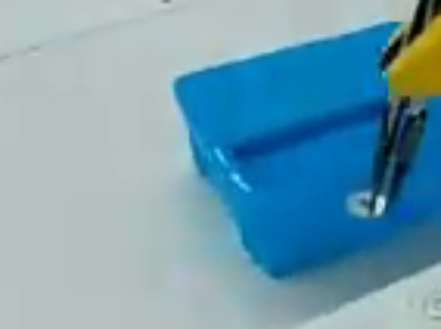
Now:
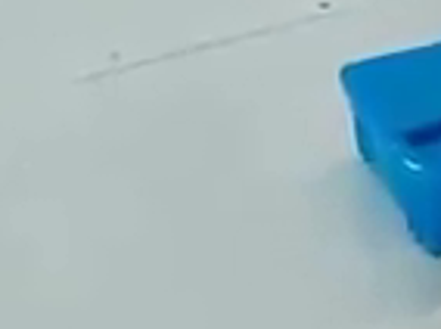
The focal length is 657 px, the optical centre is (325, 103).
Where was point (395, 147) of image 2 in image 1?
[228, 165]
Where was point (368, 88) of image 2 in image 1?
[201, 101]
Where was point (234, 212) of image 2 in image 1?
[73, 232]
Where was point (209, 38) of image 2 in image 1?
[51, 37]
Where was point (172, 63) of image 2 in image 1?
[13, 65]
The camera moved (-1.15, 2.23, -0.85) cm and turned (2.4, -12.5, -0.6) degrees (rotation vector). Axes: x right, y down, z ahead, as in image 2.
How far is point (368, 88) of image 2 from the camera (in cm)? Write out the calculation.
Same point in image 1: (201, 101)
Lens distortion: small
With the camera's turn undone = (201, 101) rotated by (-2.4, 12.5, 0.6) degrees = (346, 128)
Parallax in y = 128 - 88 = 40 px
Pixels from centre = 128 - 103 = 25 px
Depth = (focal length * move down - pixels from centre * move ahead) / parallax = (657 * 2.23 - 25 * (-0.85)) / 40 = (1465.11 - (-21.25)) / 40 = 1486.36 / 40 = 37.2 cm
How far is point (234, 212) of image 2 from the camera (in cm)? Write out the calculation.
Same point in image 1: (73, 232)
Lens distortion: too large to triangulate
Depth by eye ~ 35.8 cm
